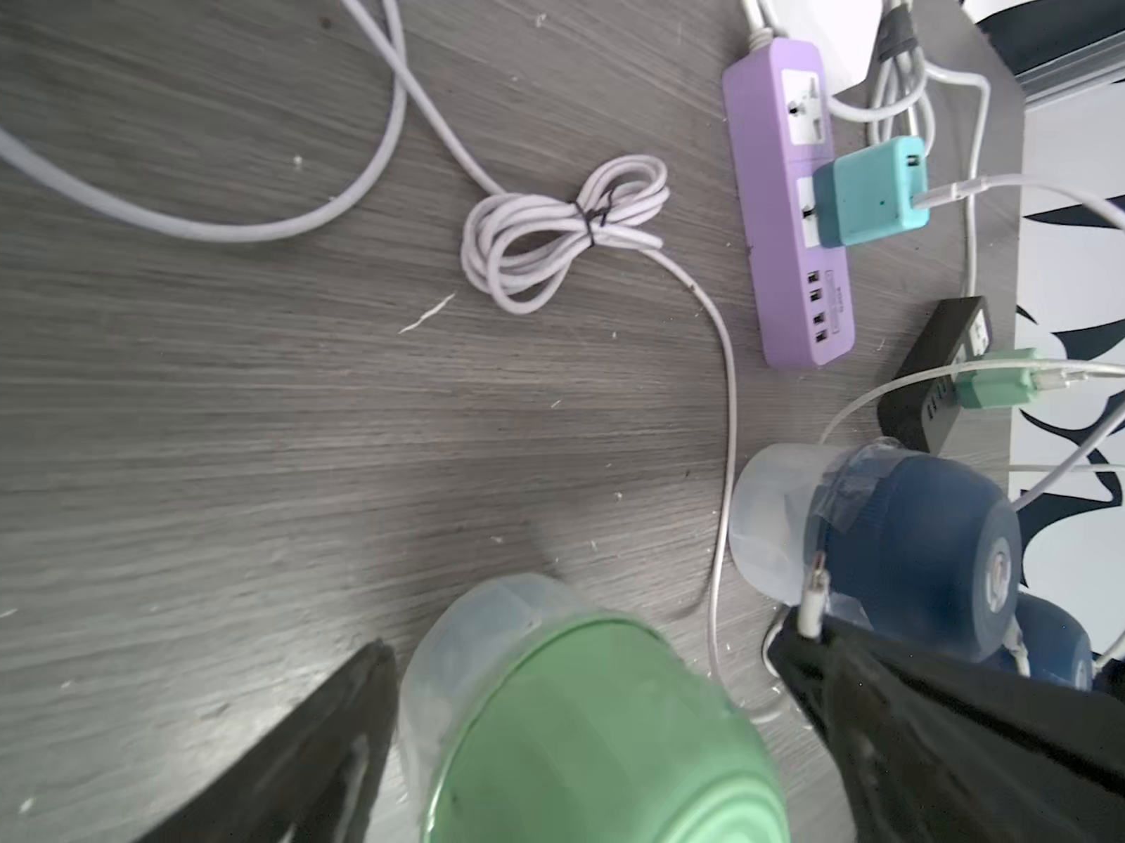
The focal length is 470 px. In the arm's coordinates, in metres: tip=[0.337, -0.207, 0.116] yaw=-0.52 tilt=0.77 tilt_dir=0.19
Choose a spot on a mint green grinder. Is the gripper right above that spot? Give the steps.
Mint green grinder: at (605, 736)
Where the gripper would land: (443, 553)
Error right in the picture ~ 0.005 m
Error up in the picture ~ -0.017 m
Picture right, in the arm's axes = (cos(yaw), sin(yaw)) = (cos(-0.52), sin(-0.52)) = (0.868, -0.497)
Picture up, in the arm's axes = (-sin(yaw), cos(yaw)) = (0.497, 0.868)
Move = error right * picture right + error up * picture up = 0.005 * (0.868, -0.497) + (-0.017) * (0.497, 0.868) = (-0.004, -0.017) m
Target = tip + move = (0.337, -0.207) + (-0.004, -0.017) = (0.333, -0.224) m
Distance to move = sqrt((-0.004)**2 + (-0.017)**2) = 0.017 m
Lined up (within 0.02 m)? 0.017 < 0.02, so yes
